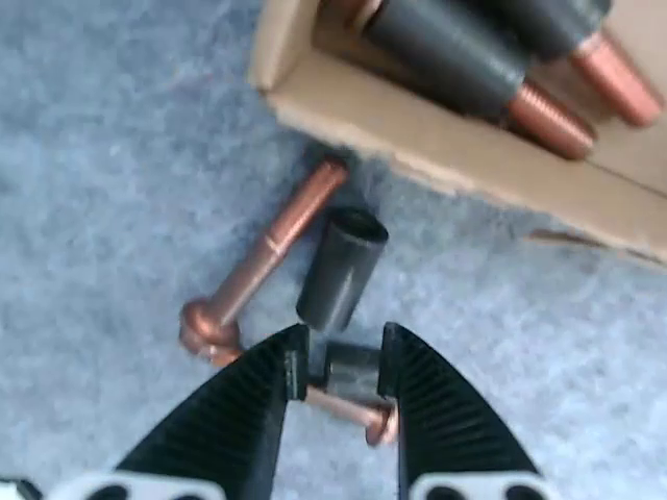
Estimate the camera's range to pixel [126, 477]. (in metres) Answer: It's roughly 0.073 m from the lens.
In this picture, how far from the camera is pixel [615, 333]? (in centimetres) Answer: 16.2 cm.
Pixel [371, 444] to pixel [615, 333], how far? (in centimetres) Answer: Roughly 9.4 cm.
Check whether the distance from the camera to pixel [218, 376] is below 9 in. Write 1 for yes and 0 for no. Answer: 1
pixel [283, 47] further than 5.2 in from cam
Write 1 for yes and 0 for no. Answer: 0
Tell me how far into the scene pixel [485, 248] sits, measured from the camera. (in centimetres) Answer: Somewhere near 14.5 cm.
